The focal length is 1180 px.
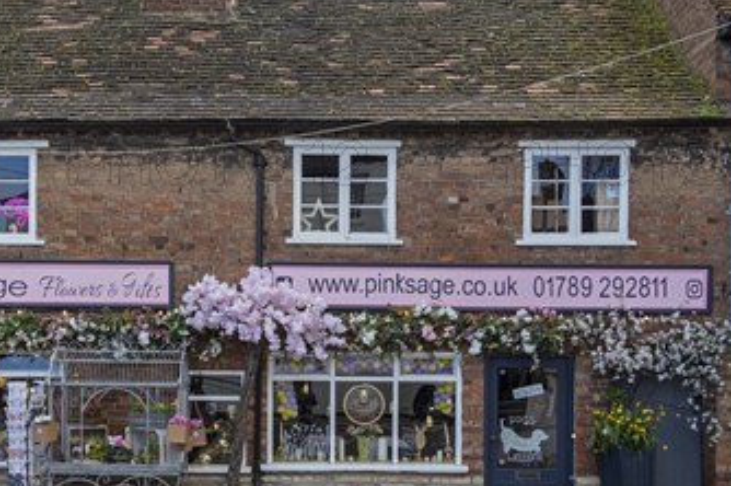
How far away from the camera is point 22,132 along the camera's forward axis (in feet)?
43.8

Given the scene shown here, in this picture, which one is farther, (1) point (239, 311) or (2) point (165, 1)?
(2) point (165, 1)

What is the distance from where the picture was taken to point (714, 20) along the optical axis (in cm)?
1387

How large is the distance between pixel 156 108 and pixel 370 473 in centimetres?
490

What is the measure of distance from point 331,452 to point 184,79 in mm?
4782

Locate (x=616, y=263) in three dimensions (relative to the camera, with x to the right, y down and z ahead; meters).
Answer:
(2.87, 0.24, 13.79)

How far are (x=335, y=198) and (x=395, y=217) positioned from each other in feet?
2.38

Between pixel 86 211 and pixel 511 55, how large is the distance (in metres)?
5.66

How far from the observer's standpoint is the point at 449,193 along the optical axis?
1371 centimetres

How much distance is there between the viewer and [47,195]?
13.4m

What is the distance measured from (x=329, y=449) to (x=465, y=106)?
4302 millimetres

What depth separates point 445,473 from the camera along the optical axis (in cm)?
1368

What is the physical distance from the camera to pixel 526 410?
13.9m

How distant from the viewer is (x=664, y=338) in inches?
535

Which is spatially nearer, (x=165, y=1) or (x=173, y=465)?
(x=173, y=465)

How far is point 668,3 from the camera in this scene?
1551 centimetres

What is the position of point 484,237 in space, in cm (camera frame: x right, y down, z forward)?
(137, -6, 1373)

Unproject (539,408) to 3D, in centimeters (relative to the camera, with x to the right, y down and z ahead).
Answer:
(201, 191, 1386)

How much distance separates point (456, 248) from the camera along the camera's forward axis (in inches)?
541

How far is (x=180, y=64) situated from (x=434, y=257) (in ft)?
13.1
